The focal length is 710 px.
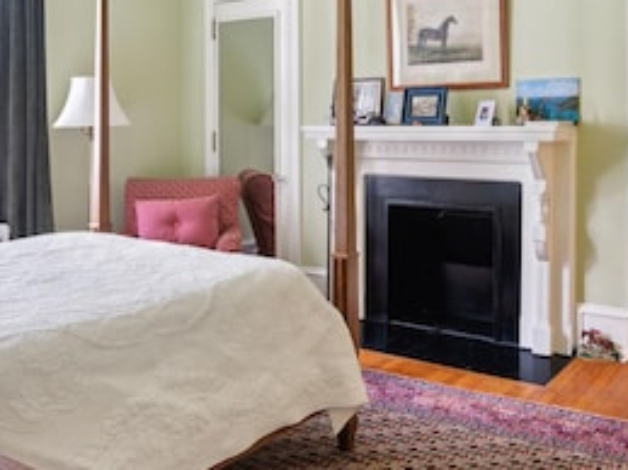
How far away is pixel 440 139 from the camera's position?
377 centimetres

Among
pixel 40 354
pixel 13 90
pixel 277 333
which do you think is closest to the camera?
pixel 40 354

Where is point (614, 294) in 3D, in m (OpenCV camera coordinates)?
(1.51, 0.29, 3.51)

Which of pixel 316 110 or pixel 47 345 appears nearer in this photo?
pixel 47 345

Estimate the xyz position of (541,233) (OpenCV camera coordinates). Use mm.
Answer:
(1154, -12, 3521)

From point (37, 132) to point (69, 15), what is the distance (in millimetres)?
794

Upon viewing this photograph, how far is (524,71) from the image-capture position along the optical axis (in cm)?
365

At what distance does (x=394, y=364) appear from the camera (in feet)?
11.8

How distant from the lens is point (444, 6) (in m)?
3.85

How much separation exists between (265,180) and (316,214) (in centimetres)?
43

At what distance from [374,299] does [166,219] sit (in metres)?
1.33

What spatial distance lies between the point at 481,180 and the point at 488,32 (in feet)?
2.67

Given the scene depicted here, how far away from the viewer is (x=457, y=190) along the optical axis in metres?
3.87

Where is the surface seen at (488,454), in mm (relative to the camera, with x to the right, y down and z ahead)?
(622, 755, 2572)

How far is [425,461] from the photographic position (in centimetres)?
254

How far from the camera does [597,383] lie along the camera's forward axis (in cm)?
322

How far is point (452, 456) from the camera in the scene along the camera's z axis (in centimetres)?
257

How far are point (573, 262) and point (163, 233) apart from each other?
236 centimetres

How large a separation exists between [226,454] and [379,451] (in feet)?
2.24

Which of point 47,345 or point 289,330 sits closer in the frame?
point 47,345

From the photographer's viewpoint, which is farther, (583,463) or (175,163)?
(175,163)

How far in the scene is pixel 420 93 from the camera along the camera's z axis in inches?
156

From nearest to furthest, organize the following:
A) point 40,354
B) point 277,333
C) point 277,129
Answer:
point 40,354 < point 277,333 < point 277,129
